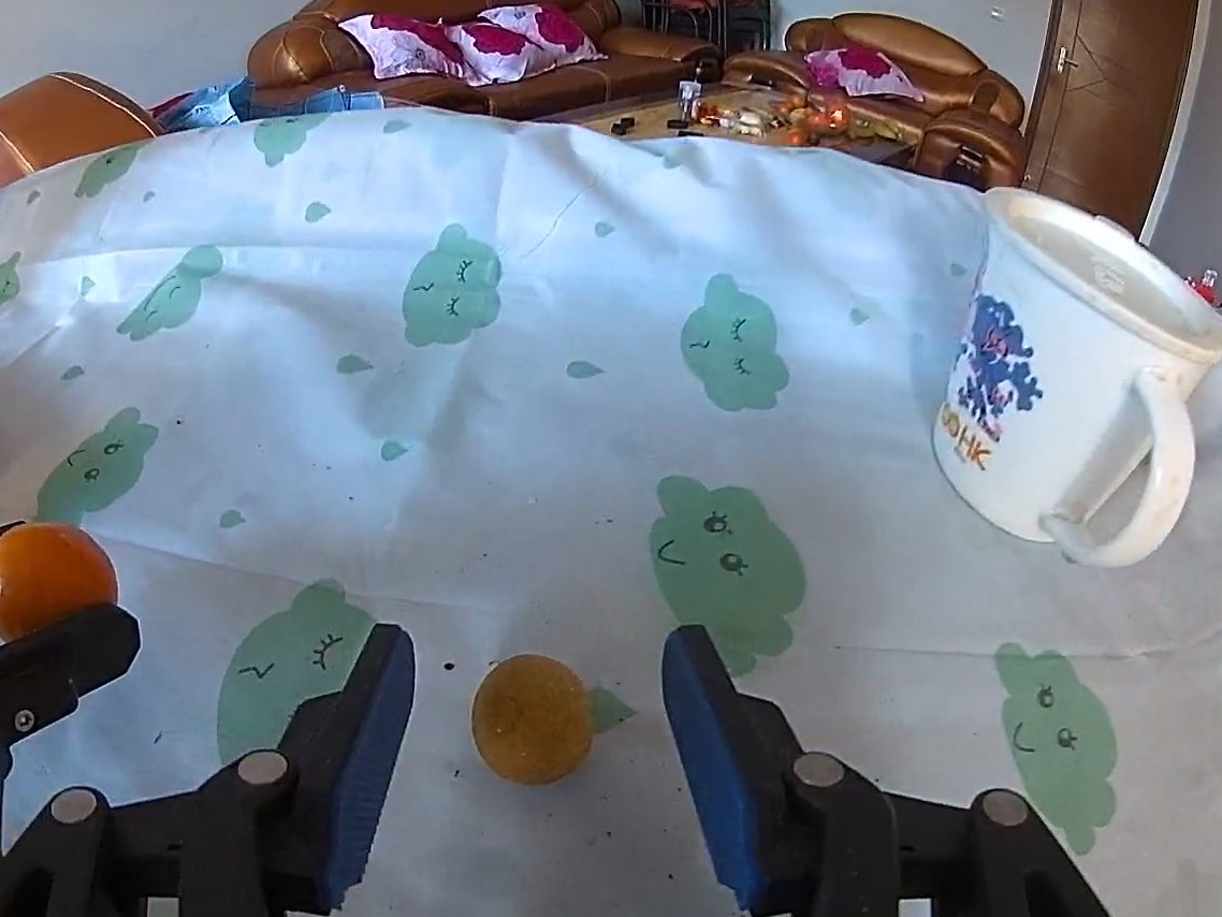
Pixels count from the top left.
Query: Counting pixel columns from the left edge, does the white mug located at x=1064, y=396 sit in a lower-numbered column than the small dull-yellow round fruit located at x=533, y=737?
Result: no
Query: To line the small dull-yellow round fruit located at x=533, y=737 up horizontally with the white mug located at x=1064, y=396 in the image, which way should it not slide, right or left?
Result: left
